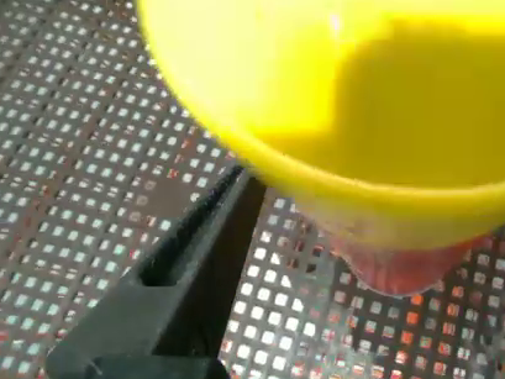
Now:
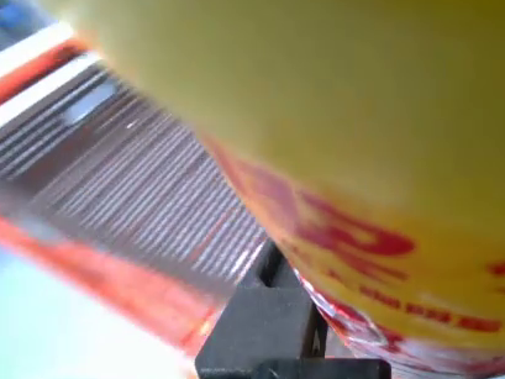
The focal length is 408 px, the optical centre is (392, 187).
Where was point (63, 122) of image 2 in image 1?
out of view
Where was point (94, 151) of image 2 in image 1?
out of view
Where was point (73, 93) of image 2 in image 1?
out of view
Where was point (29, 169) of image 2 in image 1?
out of view
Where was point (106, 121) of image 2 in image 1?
out of view
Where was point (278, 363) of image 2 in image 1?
on the gripper
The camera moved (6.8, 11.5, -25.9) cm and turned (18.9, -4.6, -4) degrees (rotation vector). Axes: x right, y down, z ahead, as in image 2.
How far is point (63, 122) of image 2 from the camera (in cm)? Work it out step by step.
Match in image 1: out of view, so can't triangulate
Depth by eye ≈ 52.6 cm
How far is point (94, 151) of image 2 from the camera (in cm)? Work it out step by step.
Match in image 1: out of view, so can't triangulate
Depth by eye ≈ 53.4 cm
